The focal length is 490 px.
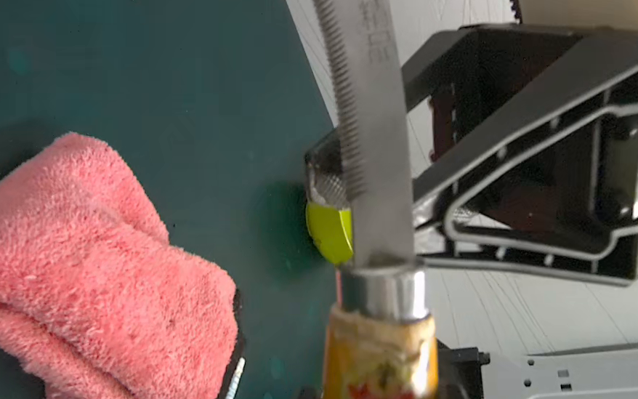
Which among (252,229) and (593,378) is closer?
(593,378)

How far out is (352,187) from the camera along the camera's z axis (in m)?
0.070

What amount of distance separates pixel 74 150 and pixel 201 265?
0.261 feet

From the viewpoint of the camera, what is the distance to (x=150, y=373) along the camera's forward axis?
232mm

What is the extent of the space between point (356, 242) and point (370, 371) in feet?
0.054

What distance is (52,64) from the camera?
0.286 meters

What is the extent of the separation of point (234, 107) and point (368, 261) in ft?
1.268

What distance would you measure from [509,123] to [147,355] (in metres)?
0.182

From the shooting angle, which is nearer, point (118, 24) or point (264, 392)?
point (118, 24)

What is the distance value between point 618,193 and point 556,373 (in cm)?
28.3

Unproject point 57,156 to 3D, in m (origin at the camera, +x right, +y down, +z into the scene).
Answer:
(-0.116, -0.020, 0.235)

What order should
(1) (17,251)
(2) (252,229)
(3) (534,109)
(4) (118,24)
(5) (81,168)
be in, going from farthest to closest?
(2) (252,229), (4) (118,24), (5) (81,168), (1) (17,251), (3) (534,109)

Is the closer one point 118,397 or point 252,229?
point 118,397

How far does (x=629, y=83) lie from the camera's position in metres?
0.127

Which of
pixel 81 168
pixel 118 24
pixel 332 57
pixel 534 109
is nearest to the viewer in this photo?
pixel 332 57

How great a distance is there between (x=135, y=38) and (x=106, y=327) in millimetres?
204

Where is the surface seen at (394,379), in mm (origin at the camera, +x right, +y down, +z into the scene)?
(11, 23, 69)

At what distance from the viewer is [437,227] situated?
12.3cm

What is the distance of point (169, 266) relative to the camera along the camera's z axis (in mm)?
248

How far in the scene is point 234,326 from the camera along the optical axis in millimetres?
276

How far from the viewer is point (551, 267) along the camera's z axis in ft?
0.482

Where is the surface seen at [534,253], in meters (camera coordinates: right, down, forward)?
(0.066, 0.015, 0.145)

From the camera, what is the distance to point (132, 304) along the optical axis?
228mm
